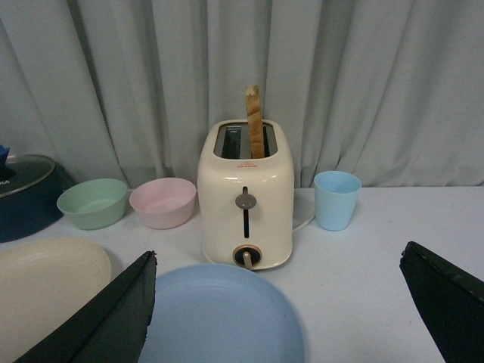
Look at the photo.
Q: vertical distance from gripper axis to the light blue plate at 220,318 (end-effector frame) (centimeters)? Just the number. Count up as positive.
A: -25
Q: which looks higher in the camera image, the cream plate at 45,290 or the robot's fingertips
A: the robot's fingertips
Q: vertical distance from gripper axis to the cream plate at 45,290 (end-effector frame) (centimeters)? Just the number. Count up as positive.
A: -26
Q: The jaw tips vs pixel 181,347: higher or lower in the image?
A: higher
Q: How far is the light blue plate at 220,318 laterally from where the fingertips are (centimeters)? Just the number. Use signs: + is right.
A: -4
